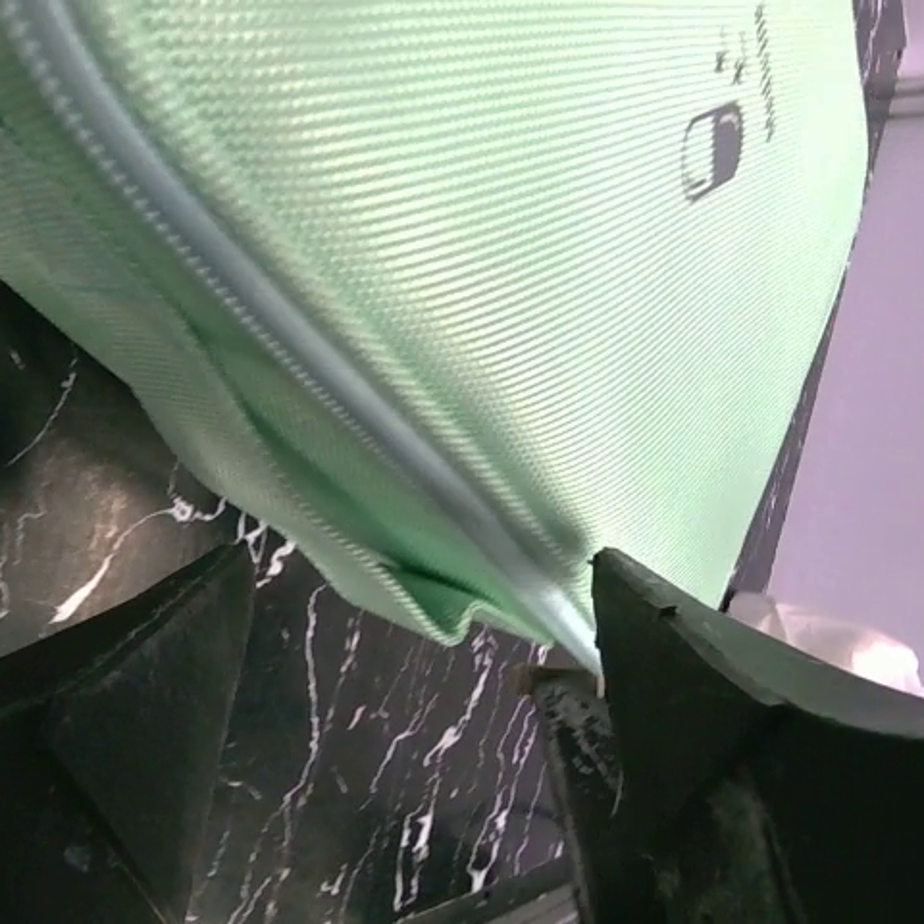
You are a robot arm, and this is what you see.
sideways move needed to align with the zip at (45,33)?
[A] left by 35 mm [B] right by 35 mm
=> A
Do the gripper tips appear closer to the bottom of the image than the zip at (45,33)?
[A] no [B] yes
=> B
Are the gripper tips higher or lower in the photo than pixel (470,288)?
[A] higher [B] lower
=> B
